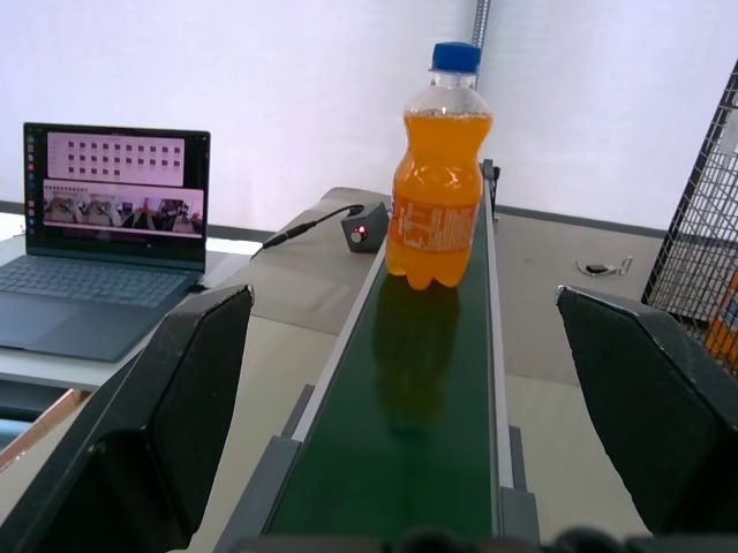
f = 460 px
1. For this image, is the point at column 363, row 289 less than 730 millimetres away from the camera?
yep
2. What's the camera depth reading for the point at column 507, row 508?
about 167 millimetres
3. Given the point at column 429, row 256 and the point at column 506, row 505, return the one farther from the camera.
the point at column 429, row 256
4. What depth would a depth sensor at the camera report for the point at column 460, row 160?
about 293 millimetres
5. The point at column 718, row 446 closer than the point at column 375, row 290?
yep
